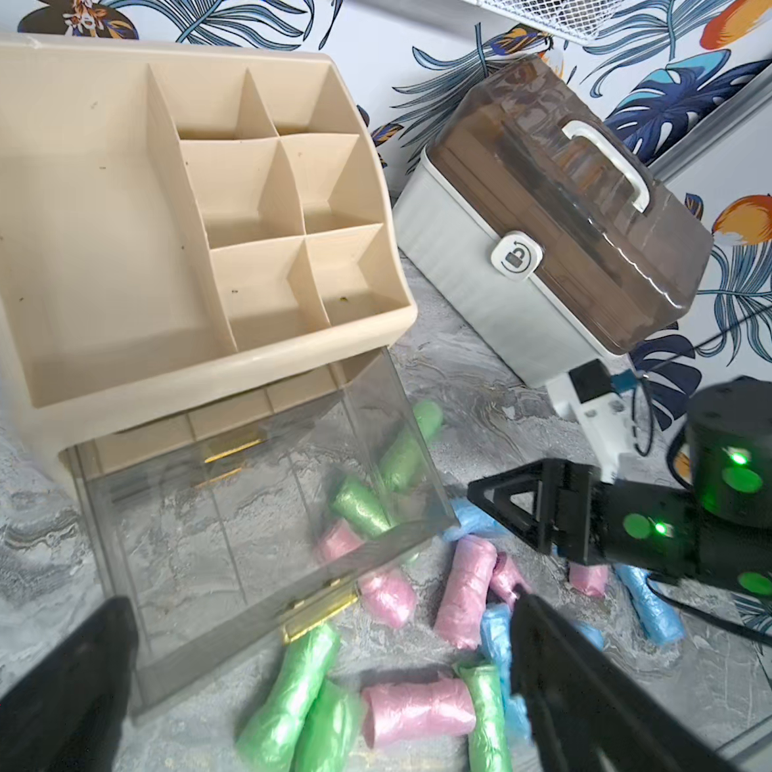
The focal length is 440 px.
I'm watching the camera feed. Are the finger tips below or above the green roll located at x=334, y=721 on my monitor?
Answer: Above
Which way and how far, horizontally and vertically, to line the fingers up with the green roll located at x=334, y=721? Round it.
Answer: Right 0in / down 12in
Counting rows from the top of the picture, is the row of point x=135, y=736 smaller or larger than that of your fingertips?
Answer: Larger
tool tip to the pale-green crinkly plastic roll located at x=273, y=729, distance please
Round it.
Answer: 13in
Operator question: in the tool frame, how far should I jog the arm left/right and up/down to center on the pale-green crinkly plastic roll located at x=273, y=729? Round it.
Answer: Left 2in / down 12in
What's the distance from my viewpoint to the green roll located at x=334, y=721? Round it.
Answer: 14in
